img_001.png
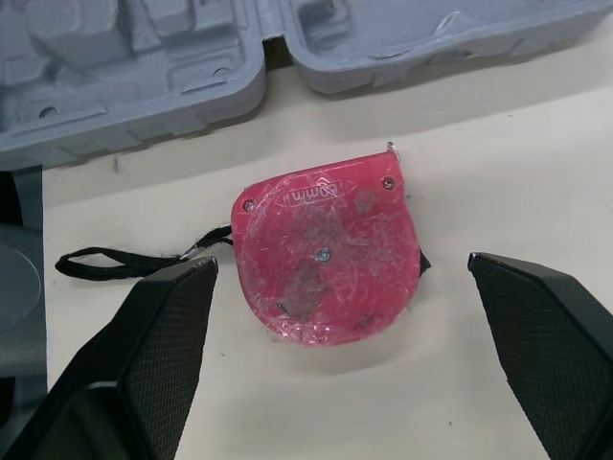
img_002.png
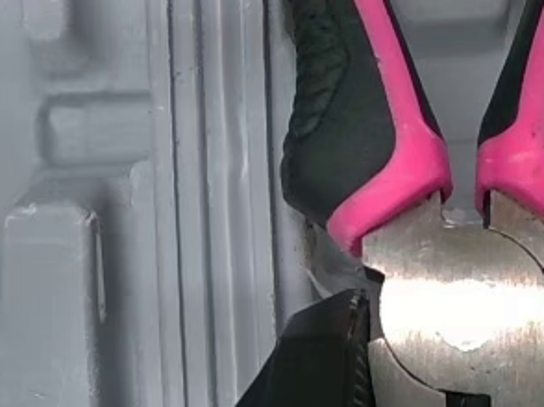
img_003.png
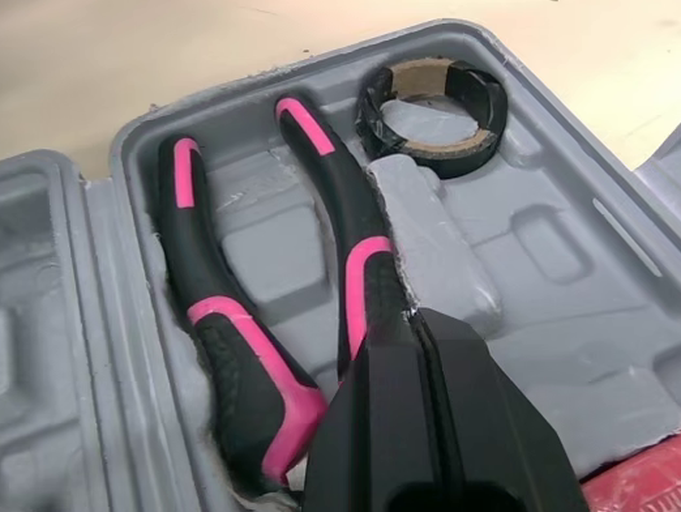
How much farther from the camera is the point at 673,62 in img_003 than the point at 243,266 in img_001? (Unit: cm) 5.6 cm
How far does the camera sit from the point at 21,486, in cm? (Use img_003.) 10.9 cm
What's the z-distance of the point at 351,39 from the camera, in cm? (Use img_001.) 14.0 cm
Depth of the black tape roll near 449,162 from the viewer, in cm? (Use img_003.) 14.2 cm
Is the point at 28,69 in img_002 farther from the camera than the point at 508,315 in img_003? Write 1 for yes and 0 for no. 1
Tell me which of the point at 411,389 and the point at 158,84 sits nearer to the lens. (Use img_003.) the point at 411,389
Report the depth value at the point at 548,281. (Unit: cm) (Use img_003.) 12.2 cm
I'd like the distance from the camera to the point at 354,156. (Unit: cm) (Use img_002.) 9.0 cm
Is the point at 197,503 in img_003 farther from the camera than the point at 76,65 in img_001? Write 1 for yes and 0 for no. 0
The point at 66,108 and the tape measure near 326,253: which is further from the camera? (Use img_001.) the point at 66,108
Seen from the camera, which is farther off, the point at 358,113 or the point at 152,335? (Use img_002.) the point at 152,335
